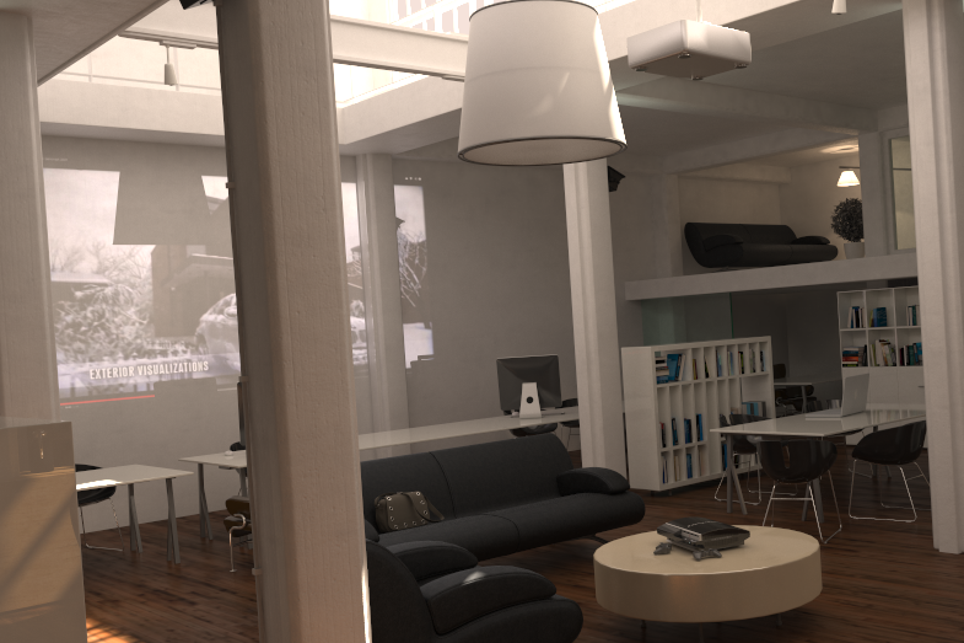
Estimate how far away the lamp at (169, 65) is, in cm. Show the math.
Edge pixels: (167, 45), (171, 86)
Actual size ≈ 37.2 cm
Size in the image = √((171 − 167)² + (86 − 45)²) = 41 px
Focal length ≈ 1090 px
Depth = focal length × actual size ÷ size in the image = 1090 × 37.2 ÷ 41 = 989.0 cm
